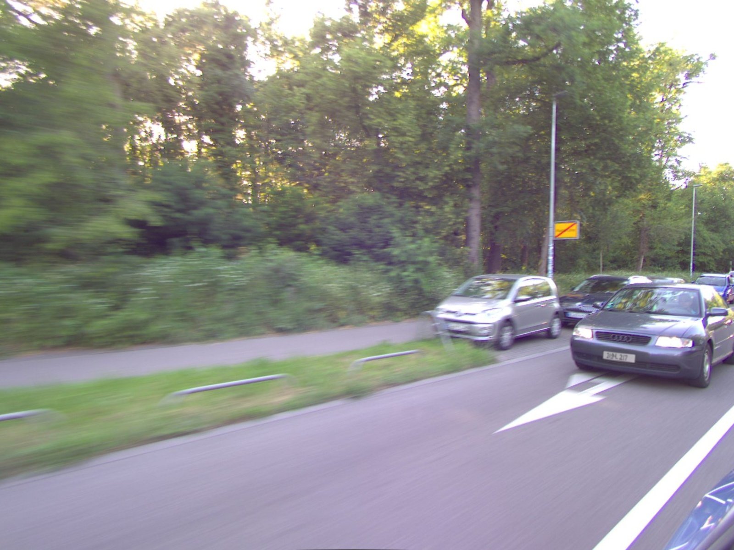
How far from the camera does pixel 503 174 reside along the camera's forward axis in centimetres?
2132

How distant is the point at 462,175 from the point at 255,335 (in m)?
12.7

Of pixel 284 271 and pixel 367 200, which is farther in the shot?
pixel 367 200

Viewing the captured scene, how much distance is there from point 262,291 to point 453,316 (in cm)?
430

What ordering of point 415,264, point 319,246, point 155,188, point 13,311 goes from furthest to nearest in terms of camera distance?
point 319,246 > point 415,264 > point 155,188 > point 13,311

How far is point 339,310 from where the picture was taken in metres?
11.3

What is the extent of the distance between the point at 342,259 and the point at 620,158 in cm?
1359

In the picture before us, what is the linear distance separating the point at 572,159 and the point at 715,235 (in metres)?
37.2

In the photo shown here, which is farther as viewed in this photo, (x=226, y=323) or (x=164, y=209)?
(x=164, y=209)

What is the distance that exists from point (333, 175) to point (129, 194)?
1092 centimetres

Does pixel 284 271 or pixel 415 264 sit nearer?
pixel 284 271

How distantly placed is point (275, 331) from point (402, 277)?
472 centimetres

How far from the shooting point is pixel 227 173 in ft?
80.0

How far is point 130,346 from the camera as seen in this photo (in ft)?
25.8

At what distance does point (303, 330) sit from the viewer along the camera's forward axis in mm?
10271

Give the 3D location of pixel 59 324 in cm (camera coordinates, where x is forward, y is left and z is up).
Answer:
(753, 519, -81)

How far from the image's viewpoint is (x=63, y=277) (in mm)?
7931

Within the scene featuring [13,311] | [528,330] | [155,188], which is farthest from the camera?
[155,188]

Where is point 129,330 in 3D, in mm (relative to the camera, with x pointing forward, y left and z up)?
(7959, 4212, -944)

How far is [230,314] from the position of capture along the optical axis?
9.62 metres

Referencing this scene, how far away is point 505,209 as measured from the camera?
21719 mm

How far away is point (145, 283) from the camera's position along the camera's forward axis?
353 inches

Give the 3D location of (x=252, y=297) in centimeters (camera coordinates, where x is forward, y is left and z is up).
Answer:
(1046, 265, -50)
